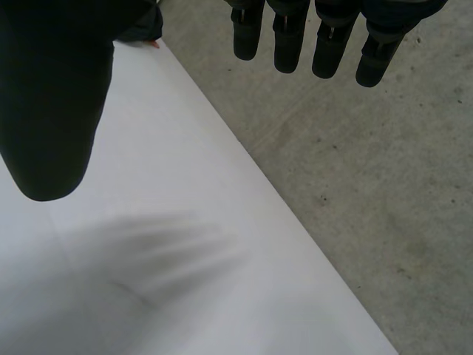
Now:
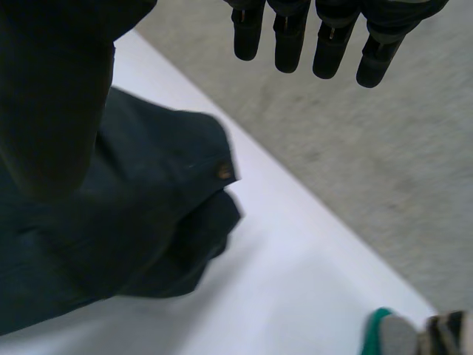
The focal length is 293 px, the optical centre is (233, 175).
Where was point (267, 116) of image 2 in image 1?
[283, 152]
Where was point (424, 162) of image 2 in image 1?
[441, 227]
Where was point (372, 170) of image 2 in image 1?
[384, 226]
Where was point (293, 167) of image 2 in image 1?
[300, 209]
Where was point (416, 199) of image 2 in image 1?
[428, 266]
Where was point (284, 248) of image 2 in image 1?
[285, 280]
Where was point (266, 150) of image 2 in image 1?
[274, 186]
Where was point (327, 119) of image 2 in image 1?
[344, 165]
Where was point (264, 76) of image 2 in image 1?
[287, 113]
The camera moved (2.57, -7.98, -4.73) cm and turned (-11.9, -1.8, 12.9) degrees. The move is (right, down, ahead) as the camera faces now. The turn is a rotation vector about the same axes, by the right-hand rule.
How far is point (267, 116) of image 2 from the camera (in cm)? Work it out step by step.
In image 1: (283, 152)
Lens distortion: small
With the camera's turn undone = (283, 152) rotated by (11.9, 1.8, -12.9) degrees = (281, 77)
Disparity in y = 77 - 116 = -39 px
Pixels from centre = 77 - 175 = -98 px
Depth = (focal length × move down - pixels from centre × move ahead) / disparity = (293 × (-7.98) - (-98) × (-4.73)) / (-39) = (-2338.14 - 463.54) / (-39) = -2801.68 / (-39) = 71.8 cm
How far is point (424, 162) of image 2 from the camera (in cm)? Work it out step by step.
In image 1: (441, 227)
Lens distortion: small
With the camera's turn undone = (441, 227) rotated by (11.9, 1.8, -12.9) degrees = (455, 117)
Disparity in y = 117 - 162 = -45 px
Pixels from centre = 117 - 175 = -58 px
Depth = (focal length × move down - pixels from centre × move ahead) / disparity = (293 × (-7.98) - (-58) × (-4.73)) / (-45) = (-2338.14 - 274.34) / (-45) = -2612.48 / (-45) = 58.1 cm
